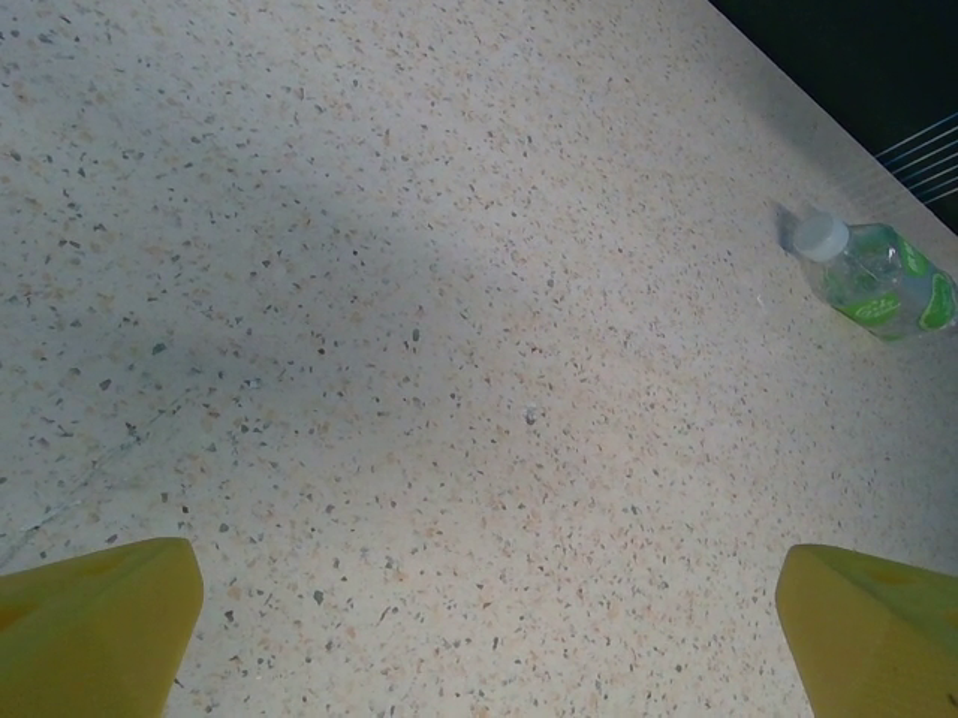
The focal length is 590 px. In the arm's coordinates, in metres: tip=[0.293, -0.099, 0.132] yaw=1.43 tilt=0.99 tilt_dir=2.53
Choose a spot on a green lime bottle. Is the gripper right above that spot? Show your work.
Green lime bottle: at (865, 269)
Where the gripper would land: (276, 574)
Gap right in the image ≈ 0.372 m
Gap up in the image ≈ 0.208 m
Image right, in the arm's axes = (cos(yaw), sin(yaw)) = (cos(1.43), sin(1.43)) = (0.140, 0.990)
Image up, in the arm's axes = (-sin(yaw), cos(yaw)) = (-0.990, 0.140)
Move = gap right × image right + gap up × image up = 0.372 × (0.140, 0.990) + 0.208 × (-0.990, 0.140) = (-0.154, 0.397) m
Goal = tip + move = (0.293, -0.099) + (-0.154, 0.397) = (0.139, 0.298) m
Length of the move = √((-0.154)² + 0.397²) = 0.426 m
Lined up (within 0.02 m)? 0.426 ≥ 0.02, so no
